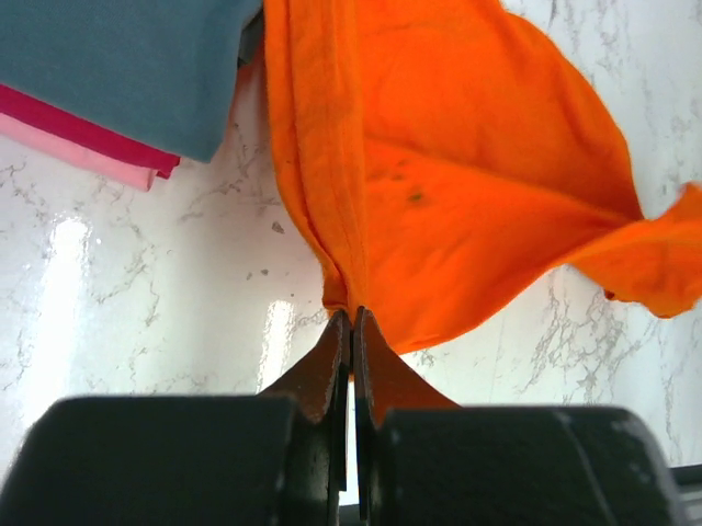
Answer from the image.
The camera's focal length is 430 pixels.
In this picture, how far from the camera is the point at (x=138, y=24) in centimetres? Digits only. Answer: 17.0
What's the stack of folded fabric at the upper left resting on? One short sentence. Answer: It's resting on a white marble-patterned surface.
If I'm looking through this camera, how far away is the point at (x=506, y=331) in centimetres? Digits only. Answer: 42.4
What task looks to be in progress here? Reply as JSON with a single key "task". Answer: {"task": "folding cloth items"}
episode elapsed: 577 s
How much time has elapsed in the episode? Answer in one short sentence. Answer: The episode has been running for 577 s.
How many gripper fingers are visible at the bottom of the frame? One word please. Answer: Two
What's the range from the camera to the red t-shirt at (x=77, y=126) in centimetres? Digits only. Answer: 18.3
